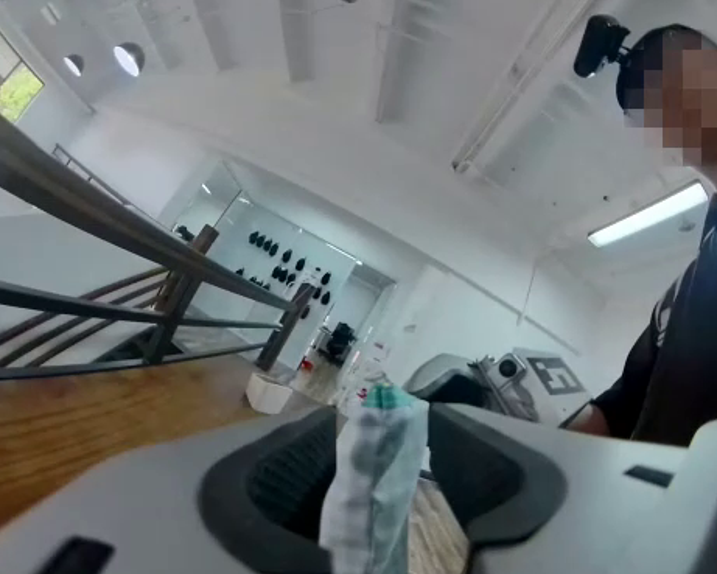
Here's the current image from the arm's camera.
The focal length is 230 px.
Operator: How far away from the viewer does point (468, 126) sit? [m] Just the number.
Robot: 1.99
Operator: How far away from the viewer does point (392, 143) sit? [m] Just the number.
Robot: 2.71
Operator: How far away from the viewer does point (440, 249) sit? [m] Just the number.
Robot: 2.44
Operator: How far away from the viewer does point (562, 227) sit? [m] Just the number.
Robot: 2.35
